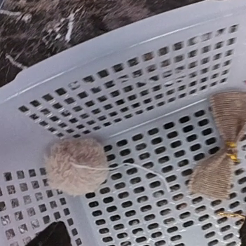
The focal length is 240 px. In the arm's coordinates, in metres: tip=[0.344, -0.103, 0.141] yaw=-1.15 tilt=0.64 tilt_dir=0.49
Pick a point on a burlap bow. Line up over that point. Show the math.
Burlap bow: pixel (215, 175)
Going straight down, the gripper lands at: (161, 195)
Error right in the picture: about 0.049 m
Error up in the picture: about 0.017 m
Picture right, in the arm's axes = (cos(yaw), sin(yaw)) = (cos(-1.15), sin(-1.15)) = (0.408, -0.913)
Picture up, in the arm's axes = (-sin(yaw), cos(yaw)) = (0.913, 0.408)
Move = error right * picture right + error up * picture up = 0.049 * (0.408, -0.913) + 0.017 * (0.913, 0.408) = (0.036, -0.038) m
New position = tip + move = (0.344, -0.103) + (0.036, -0.038) = (0.380, -0.141) m
Distance to move = sqrt(0.036^2 + (-0.038)^2) = 0.052 m
Lined up before the move (within 0.02 m)? 0.052 >= 0.02, so no
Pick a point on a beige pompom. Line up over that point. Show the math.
Beige pompom: pixel (76, 164)
Going straight down, the gripper lands at: (161, 195)
Error right in the picture: about -0.067 m
Error up in the picture: about 0.029 m
Picture right, in the arm's axes = (cos(yaw), sin(yaw)) = (cos(-1.15), sin(-1.15)) = (0.408, -0.913)
Picture up, in the arm's axes = (-sin(yaw), cos(yaw)) = (0.913, 0.408)
Move = error right * picture right + error up * picture up = -0.067 * (0.408, -0.913) + 0.029 * (0.913, 0.408) = (-0.001, 0.073) m
New position = tip + move = (0.344, -0.103) + (-0.001, 0.073) = (0.343, -0.030) m
Distance to move = sqrt((-0.001)^2 + 0.073^2) = 0.073 m
Lined up before the move (within 0.02 m)? 0.073 >= 0.02, so no
